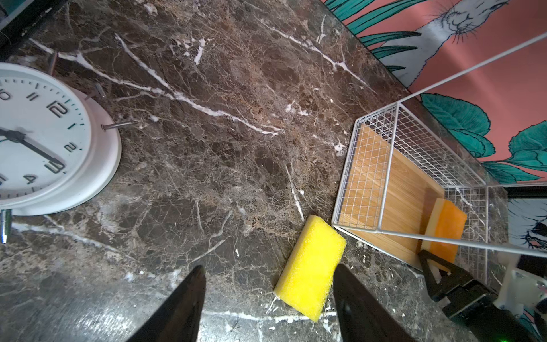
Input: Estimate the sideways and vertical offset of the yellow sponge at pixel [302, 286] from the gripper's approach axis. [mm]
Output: Right: 50 mm, then down: 168 mm.
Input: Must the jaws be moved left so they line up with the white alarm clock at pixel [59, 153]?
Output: Yes.
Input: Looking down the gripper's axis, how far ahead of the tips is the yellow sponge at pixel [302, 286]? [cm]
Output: 10.3 cm.
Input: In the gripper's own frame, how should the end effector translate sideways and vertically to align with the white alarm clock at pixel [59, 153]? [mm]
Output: Left: 168 mm, then up: 25 mm.
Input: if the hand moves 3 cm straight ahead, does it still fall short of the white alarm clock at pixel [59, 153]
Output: Yes.
